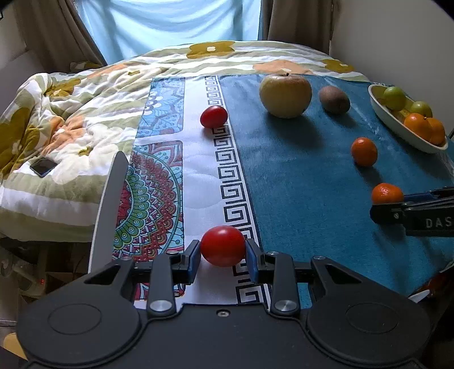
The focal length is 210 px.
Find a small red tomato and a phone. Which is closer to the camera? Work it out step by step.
Small red tomato: pixel (223, 243), depth ≈ 13.5 cm
Phone: pixel (43, 165), depth ≈ 51.2 cm
Compare the depths: 13.5 < 51.2
Closer: small red tomato
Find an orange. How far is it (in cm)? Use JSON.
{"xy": [363, 149], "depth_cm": 20.1}
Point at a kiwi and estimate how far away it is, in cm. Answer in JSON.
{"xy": [334, 100], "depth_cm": 26.3}
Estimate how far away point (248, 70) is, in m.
0.772
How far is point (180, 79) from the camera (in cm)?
35.3
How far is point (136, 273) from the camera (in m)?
0.092
